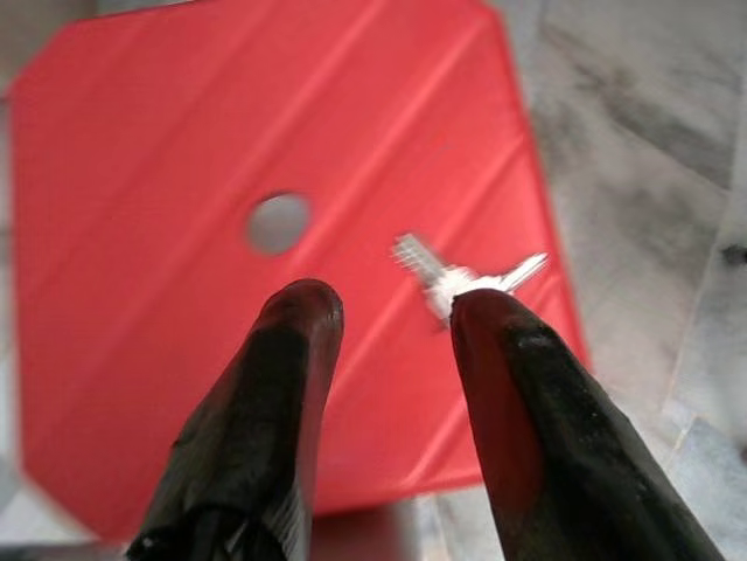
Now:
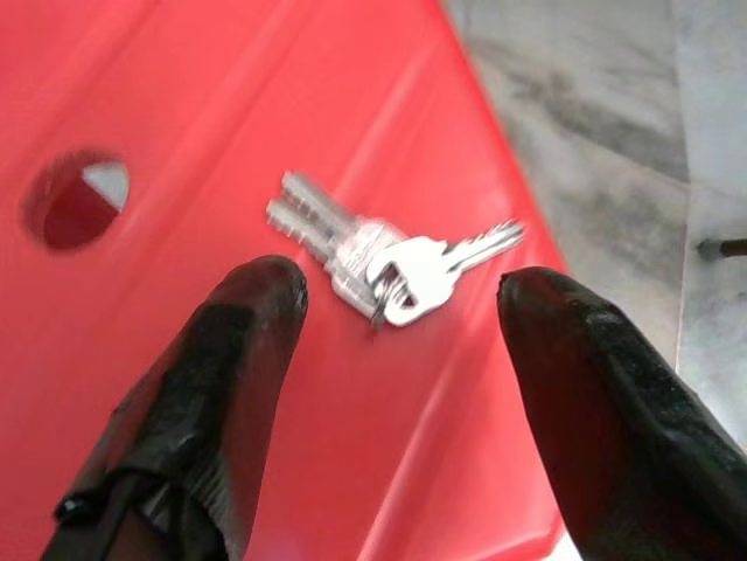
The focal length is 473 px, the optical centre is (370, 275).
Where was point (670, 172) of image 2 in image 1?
[713, 177]
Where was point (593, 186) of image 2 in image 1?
[635, 181]
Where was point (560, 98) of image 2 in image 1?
[620, 95]
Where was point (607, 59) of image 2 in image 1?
[674, 59]
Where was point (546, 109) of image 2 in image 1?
[604, 104]
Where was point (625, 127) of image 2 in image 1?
[677, 130]
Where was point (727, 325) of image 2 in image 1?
[736, 324]
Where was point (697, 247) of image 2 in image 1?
[723, 251]
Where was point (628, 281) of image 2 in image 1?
[651, 272]
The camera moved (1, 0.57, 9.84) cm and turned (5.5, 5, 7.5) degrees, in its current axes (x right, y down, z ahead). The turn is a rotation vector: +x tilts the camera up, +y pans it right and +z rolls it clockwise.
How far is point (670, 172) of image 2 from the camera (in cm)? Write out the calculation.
Match in image 1: (713, 177)
Lens distortion: small
Corrected for the turn = (713, 177) rotated by (-5.5, -5, -7.5) degrees = (637, 190)
Disparity in x = 637 - 670 = -33 px
Pixels from centre = 637 - 370 = 267 px
Depth = (focal length * move right - pixels from centre * move ahead) / disparity = (473 * 1 - 267 * 9.84) / (-33) = (473 - 2627.28) / (-33) = -2154.28 / (-33) = 65.3 cm
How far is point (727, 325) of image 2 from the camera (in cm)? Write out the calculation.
Match in image 1: (736, 324)
Lens distortion: small
Corrected for the turn = (736, 324) rotated by (-5.5, -5, -7.5) degrees = (683, 323)
Disparity in x = 683 - 727 = -44 px
Pixels from centre = 683 - 370 = 313 px
Depth = (focal length * move right - pixels from centre * move ahead) / disparity = (473 * 1 - 313 * 9.84) / (-44) = (473 - 3079.92) / (-44) = -2606.92 / (-44) = 59.2 cm
